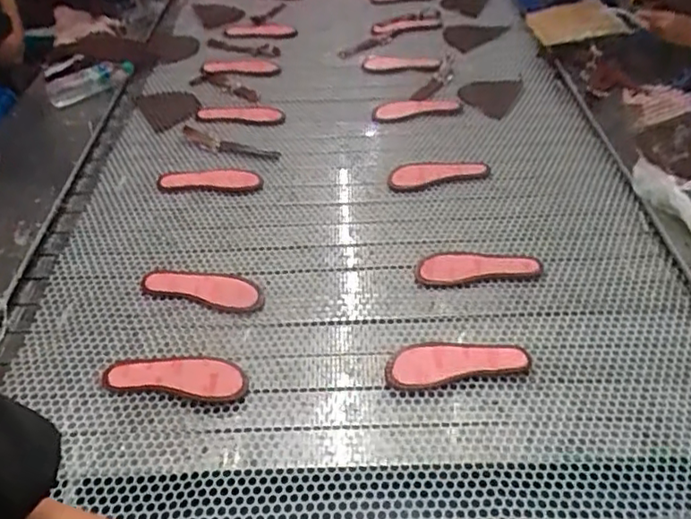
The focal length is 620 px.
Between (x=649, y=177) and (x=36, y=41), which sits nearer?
(x=649, y=177)

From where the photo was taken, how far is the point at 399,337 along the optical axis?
1.015 meters

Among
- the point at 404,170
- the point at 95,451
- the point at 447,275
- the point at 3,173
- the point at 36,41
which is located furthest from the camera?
the point at 36,41

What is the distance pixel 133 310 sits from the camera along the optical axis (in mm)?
1089

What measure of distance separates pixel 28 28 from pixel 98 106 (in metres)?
0.557

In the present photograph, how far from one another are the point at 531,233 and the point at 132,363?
734 mm

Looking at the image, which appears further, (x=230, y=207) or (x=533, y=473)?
(x=230, y=207)

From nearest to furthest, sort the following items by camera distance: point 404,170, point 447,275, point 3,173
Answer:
point 447,275, point 404,170, point 3,173

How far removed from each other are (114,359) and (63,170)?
1.963 feet

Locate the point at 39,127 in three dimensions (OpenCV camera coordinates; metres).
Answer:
(-0.784, -0.339, 1.578)

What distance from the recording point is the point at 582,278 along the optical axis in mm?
1057

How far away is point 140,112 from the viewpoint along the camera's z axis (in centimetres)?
161.4

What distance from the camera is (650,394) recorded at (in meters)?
0.925

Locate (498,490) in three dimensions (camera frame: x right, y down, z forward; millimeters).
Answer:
(203, 307, 817)

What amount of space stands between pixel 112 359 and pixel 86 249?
300 mm

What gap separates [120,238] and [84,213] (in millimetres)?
128

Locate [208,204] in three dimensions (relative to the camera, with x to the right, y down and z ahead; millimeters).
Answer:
(-284, -114, 1272)

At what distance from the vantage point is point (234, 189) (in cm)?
132.5

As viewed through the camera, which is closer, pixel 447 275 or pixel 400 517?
pixel 400 517

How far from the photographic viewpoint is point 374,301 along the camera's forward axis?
1.088m

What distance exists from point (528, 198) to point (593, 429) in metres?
0.518

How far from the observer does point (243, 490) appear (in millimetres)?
825

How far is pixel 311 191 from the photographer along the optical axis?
1.318m
